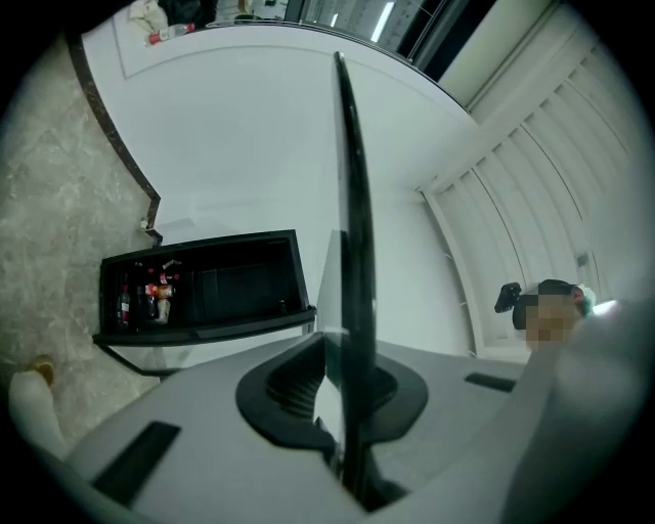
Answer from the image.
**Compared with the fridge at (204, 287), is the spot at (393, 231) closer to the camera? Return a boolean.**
false

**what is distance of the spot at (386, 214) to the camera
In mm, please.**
1426 millimeters

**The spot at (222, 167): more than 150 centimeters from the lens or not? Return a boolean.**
false

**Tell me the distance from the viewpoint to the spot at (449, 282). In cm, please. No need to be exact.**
141 centimeters

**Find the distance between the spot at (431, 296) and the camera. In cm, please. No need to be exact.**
130 centimeters

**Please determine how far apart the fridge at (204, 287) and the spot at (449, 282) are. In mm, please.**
2131 millimeters

